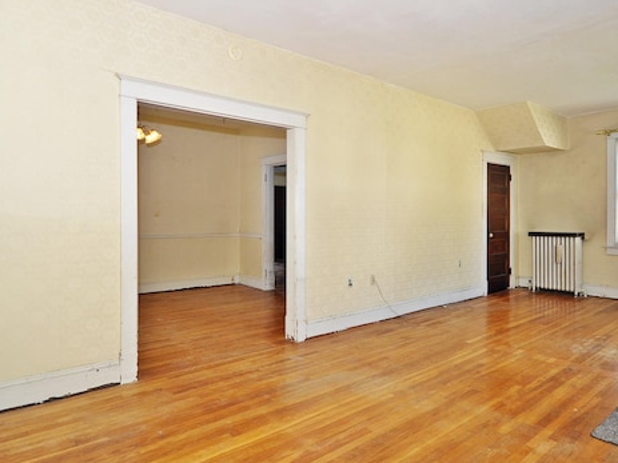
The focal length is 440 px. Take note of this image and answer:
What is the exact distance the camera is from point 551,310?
5585 mm

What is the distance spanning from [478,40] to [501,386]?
292 cm

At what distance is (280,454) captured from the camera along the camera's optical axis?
2.39 meters

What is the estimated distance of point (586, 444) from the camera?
232 cm

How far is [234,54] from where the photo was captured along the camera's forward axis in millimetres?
3926

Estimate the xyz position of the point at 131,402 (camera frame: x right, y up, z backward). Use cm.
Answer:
(-118, -114, -314)

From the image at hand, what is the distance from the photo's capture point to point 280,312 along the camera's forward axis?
5.72 m

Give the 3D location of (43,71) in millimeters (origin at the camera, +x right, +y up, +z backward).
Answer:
(-1773, 1084, -3129)

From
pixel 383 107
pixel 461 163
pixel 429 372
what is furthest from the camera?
pixel 461 163

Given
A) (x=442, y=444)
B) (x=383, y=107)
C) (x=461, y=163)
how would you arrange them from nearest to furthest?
(x=442, y=444) → (x=383, y=107) → (x=461, y=163)

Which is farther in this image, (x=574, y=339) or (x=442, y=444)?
(x=574, y=339)

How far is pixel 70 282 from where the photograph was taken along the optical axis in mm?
3265

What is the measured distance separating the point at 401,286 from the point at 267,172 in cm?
317

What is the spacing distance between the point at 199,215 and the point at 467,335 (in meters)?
4.97

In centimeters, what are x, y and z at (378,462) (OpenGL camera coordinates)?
(36, -118, -227)

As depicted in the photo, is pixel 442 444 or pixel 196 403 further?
pixel 196 403

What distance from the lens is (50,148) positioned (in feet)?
10.4

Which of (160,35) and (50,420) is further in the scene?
(160,35)

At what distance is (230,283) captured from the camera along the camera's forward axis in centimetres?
803

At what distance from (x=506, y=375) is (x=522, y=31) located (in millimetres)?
2858

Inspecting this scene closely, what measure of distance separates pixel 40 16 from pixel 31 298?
6.18 ft

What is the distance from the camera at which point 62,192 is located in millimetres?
3214

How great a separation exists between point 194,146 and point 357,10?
4.90m
